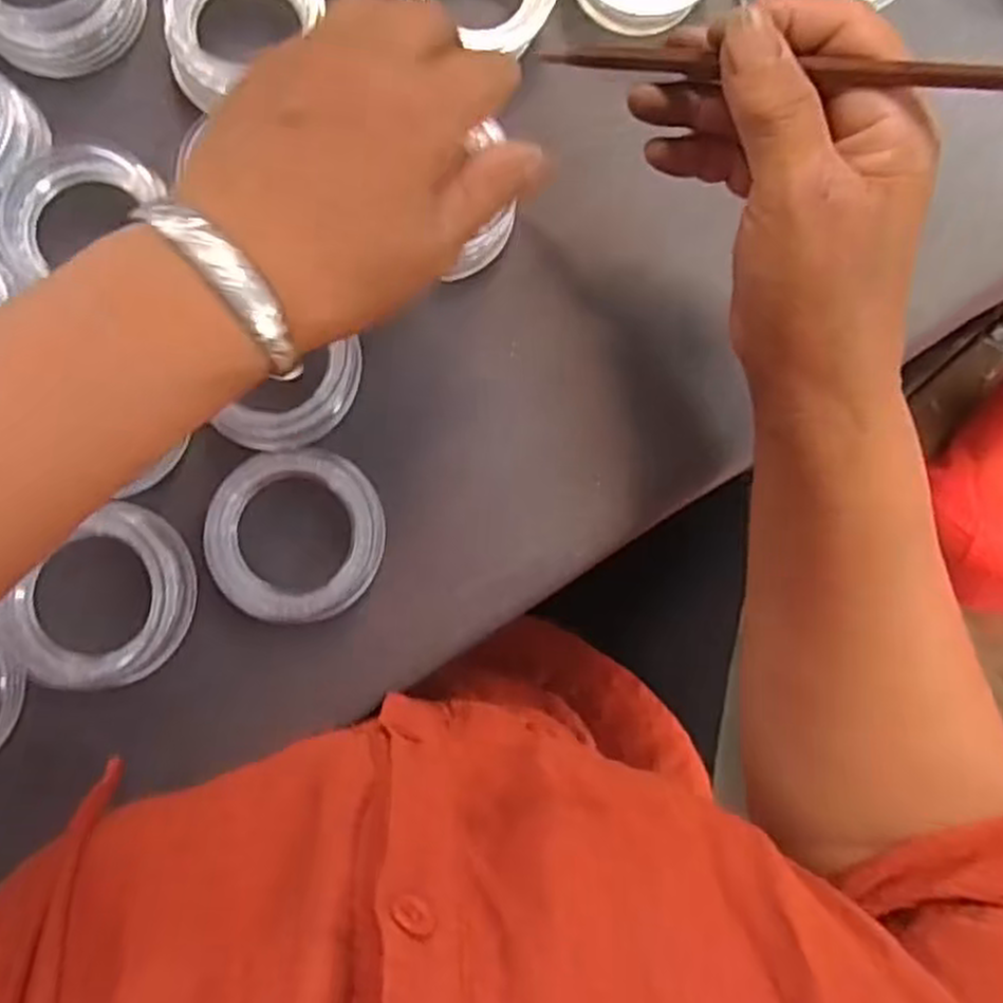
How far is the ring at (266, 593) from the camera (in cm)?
32.2
